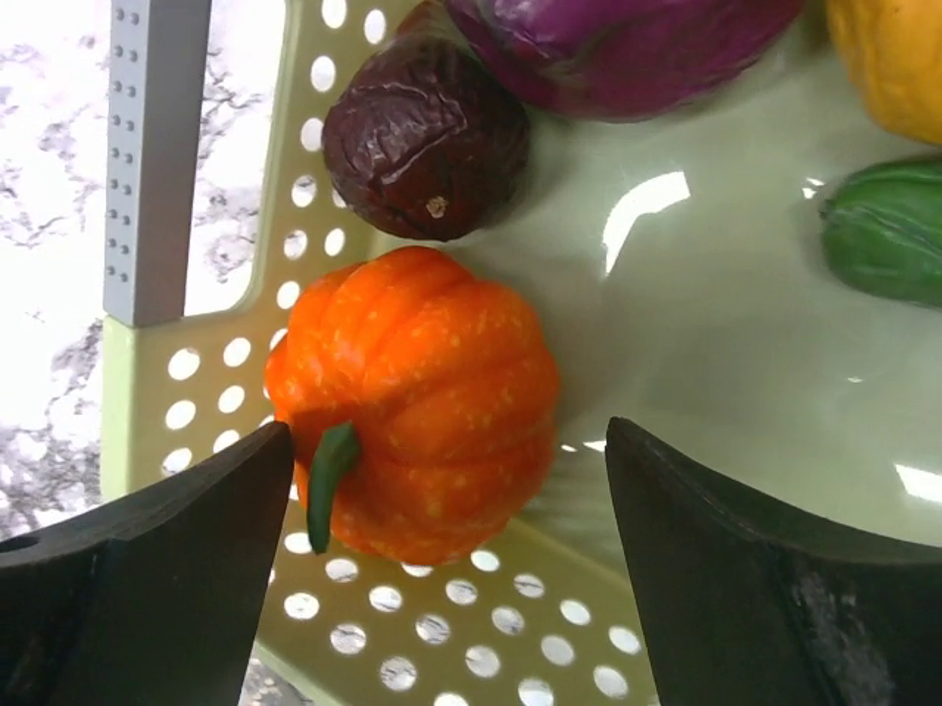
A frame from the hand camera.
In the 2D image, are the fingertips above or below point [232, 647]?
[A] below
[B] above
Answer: B
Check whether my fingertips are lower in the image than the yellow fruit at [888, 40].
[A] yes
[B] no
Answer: A
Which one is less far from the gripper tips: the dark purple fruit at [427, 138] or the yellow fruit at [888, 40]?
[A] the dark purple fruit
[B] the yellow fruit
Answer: A
